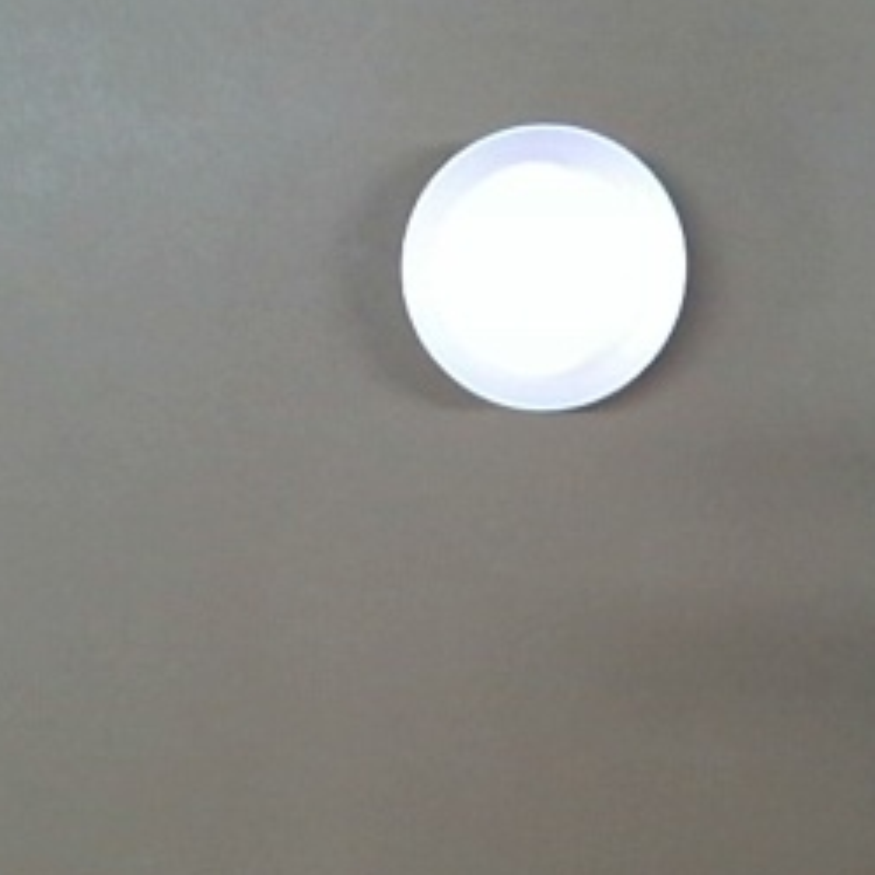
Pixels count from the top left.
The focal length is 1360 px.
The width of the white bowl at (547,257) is 4.8 inches.
